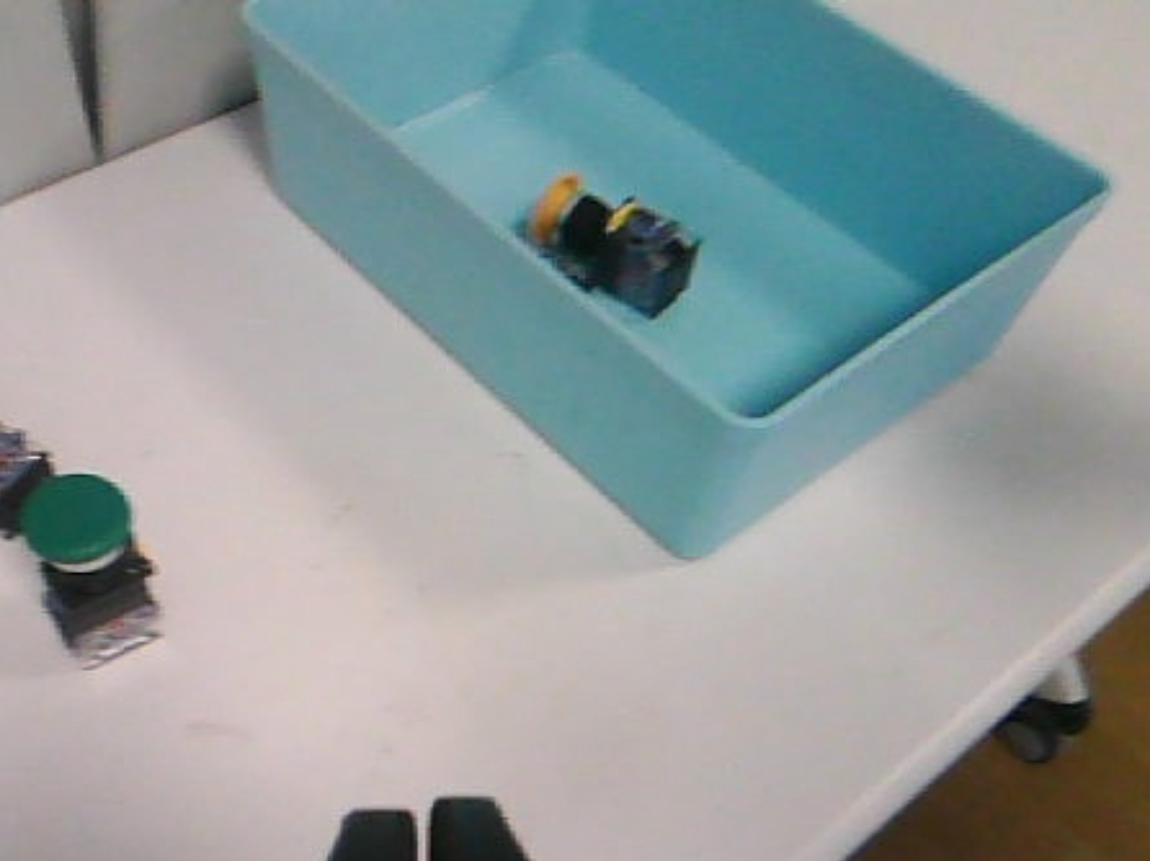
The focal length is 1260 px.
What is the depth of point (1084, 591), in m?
0.543
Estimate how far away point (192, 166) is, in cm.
65.7
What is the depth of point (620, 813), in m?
0.472
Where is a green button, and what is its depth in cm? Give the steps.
Location: (78, 516)
Opposite edges: (21, 519), (130, 519)
Apparent size = 130 − 21 = 109 px
Actual size ≈ 3.6 cm
Distance = focal length × actual size ÷ apparent size = 1260 × 3.6 ÷ 109 = 41.6 cm
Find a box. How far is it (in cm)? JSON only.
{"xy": [880, 220], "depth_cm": 64.6}
